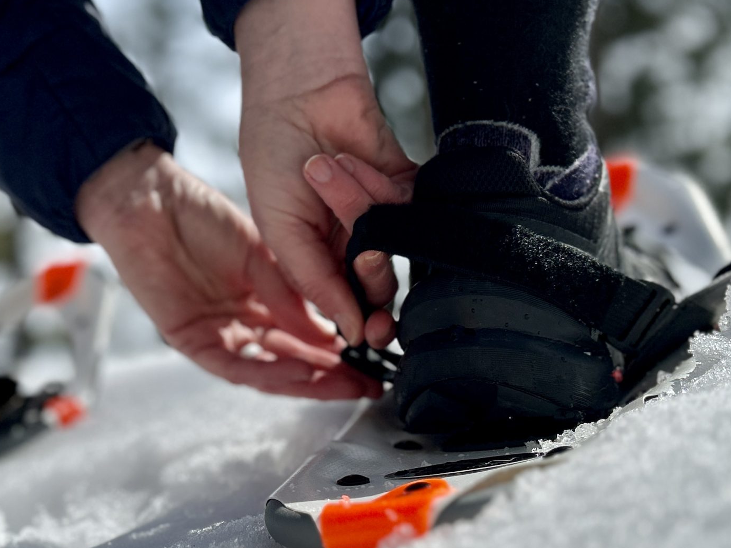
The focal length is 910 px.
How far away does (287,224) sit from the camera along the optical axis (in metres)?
1.04

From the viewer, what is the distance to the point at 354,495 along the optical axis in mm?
825

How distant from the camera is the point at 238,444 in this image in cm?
138

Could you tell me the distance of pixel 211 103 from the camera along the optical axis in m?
10.7

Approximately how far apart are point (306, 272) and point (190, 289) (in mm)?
362

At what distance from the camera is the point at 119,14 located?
10.5 metres

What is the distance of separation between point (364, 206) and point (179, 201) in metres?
0.43

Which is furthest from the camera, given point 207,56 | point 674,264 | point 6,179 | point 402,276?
point 207,56

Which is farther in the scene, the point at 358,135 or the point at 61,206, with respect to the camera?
the point at 61,206

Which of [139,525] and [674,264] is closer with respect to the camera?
[139,525]

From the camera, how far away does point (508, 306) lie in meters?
0.90

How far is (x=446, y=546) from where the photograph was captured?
2.01ft

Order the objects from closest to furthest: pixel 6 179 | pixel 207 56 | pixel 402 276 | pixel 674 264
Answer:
1. pixel 6 179
2. pixel 674 264
3. pixel 402 276
4. pixel 207 56

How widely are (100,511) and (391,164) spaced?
629 millimetres

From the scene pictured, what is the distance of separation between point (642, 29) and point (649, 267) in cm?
980

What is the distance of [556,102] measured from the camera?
3.17ft

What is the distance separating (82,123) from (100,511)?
526mm

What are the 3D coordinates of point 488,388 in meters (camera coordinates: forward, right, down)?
(0.92, 0.12, 0.11)

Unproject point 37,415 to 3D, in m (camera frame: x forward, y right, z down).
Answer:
(1.91, -0.69, 0.30)

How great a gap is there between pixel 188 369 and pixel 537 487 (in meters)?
1.71

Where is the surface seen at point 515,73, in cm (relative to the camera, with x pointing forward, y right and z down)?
(94, 16, -21)

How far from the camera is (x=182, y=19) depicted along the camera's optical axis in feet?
34.7

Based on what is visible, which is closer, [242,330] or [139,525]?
[139,525]
